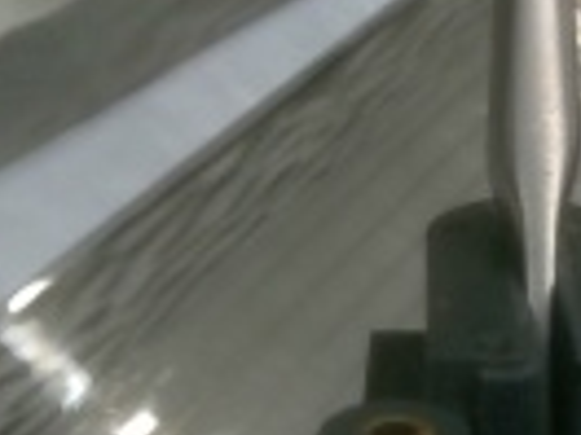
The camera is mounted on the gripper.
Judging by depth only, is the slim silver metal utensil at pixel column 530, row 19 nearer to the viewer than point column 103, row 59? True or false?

true

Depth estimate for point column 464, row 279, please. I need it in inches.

Looks like 3.5 inches.

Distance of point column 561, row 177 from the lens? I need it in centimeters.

Roughly 8.9 centimeters from the viewpoint.

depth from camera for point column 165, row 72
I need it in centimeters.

I'd estimate 24.8 centimeters.

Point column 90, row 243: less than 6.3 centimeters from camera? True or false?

false

